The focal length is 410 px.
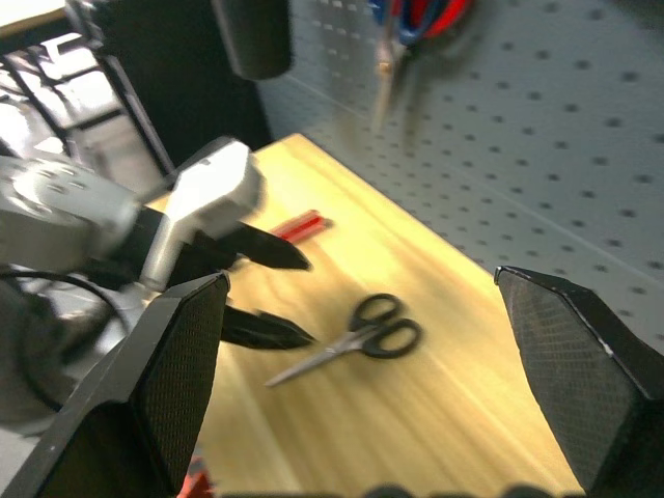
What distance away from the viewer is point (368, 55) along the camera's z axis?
0.361 meters

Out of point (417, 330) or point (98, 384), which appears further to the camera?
point (417, 330)

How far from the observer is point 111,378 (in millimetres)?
63

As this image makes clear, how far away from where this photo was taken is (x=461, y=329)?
13.49 inches

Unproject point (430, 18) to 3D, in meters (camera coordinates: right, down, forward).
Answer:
(0.063, -0.142, 0.249)

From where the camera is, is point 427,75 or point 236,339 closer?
point 236,339

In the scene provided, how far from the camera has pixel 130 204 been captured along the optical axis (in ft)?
0.800

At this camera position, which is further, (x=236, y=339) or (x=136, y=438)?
(x=236, y=339)

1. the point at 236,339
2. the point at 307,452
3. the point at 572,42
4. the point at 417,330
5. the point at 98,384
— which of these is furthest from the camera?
the point at 417,330

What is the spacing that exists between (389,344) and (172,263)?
0.192 m

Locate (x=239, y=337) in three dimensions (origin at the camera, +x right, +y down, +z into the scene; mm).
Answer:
(-55, 55, 256)

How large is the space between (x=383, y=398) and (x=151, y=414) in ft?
0.900

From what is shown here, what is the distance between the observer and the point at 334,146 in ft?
1.761

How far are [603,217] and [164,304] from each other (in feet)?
0.847

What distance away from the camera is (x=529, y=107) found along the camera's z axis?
0.247 metres

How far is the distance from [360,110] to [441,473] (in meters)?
0.336

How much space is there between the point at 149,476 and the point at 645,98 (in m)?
0.243

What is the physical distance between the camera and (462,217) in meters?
0.368

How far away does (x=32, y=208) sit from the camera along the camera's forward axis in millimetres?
215

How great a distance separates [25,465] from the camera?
5.4 cm

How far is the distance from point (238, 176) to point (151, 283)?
83 millimetres

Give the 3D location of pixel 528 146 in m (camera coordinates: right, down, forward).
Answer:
(0.130, -0.067, 0.263)

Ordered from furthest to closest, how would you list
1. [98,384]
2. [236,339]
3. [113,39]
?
[113,39] → [236,339] → [98,384]
